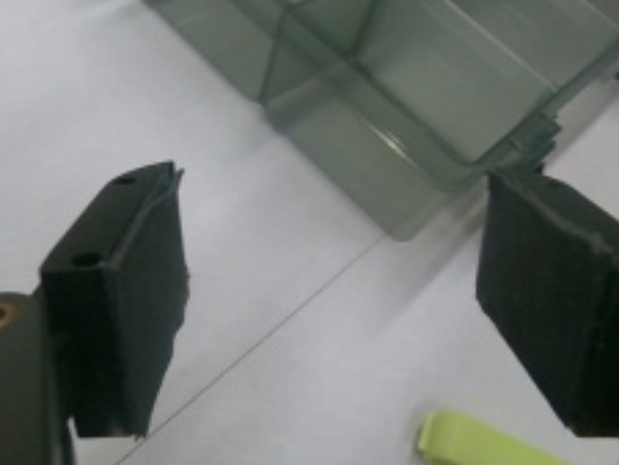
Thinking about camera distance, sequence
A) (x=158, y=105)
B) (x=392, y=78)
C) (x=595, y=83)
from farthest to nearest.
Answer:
(x=595, y=83) > (x=392, y=78) > (x=158, y=105)

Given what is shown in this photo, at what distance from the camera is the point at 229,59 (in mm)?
188

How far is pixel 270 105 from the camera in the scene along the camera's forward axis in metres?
0.187

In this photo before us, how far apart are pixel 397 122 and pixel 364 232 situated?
0.138ft

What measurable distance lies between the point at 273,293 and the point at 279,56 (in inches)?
2.59

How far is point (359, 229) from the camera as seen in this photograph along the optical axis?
18.2 centimetres

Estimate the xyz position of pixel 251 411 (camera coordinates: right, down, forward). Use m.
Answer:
(-0.014, 0.044, 0.144)

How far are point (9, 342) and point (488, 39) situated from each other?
6.05 inches

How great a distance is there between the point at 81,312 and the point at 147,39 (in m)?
0.142

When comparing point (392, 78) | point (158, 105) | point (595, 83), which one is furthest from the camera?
point (595, 83)

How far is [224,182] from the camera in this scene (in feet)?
0.579

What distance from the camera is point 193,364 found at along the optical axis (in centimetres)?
14.6

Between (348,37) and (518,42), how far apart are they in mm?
66

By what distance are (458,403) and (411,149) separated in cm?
6.9

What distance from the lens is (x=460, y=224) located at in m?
0.195

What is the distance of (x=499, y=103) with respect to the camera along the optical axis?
0.600ft

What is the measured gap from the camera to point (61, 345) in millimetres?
80

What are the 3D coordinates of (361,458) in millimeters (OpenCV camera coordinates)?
(13, 56, 146)

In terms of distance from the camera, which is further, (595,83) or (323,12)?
(595,83)

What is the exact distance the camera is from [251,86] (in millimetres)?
188

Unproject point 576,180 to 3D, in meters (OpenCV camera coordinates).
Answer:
(0.098, -0.019, 0.222)

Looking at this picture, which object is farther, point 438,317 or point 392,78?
point 392,78
